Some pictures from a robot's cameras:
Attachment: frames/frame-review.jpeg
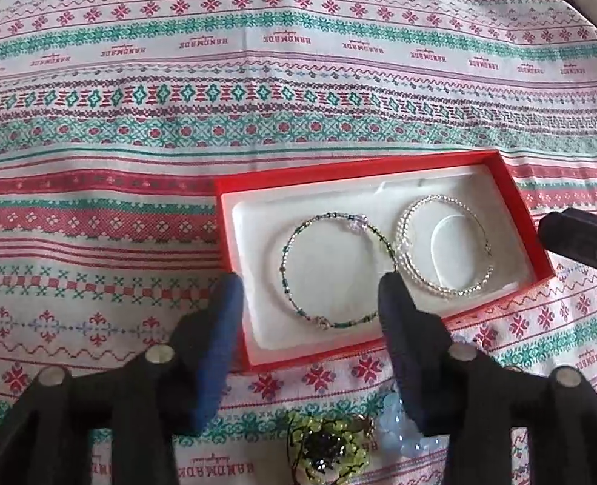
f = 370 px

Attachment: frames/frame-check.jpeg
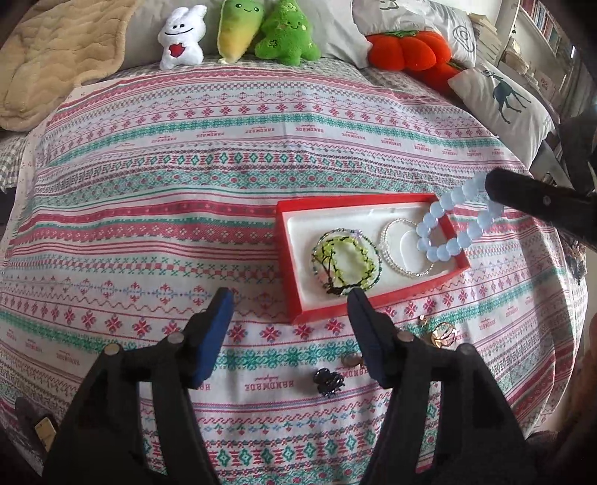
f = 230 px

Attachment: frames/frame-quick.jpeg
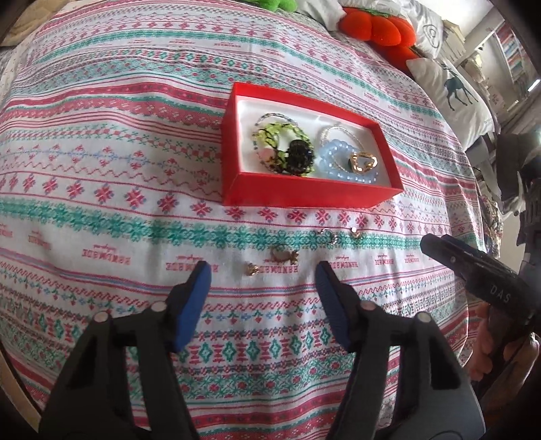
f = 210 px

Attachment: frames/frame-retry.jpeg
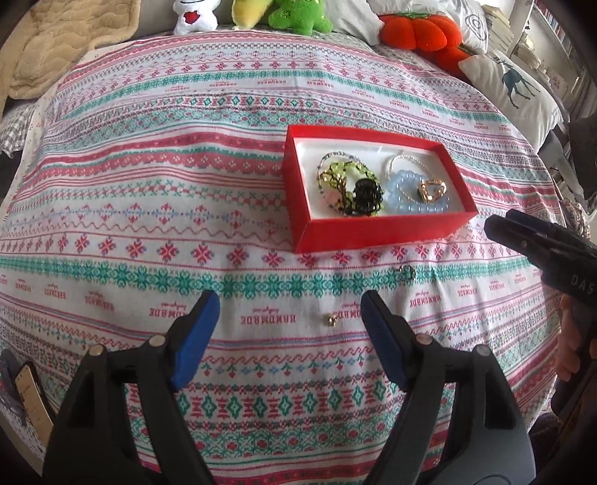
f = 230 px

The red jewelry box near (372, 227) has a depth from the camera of 6 inches.
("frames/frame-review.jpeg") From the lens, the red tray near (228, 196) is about 7 inches away.
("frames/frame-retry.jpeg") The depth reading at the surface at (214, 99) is 9 inches.
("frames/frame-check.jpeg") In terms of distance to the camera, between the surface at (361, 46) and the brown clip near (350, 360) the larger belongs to the surface at (361, 46).
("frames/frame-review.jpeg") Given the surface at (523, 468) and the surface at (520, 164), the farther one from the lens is the surface at (520, 164).
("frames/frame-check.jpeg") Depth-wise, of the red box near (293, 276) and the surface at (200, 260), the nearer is the red box near (293, 276).
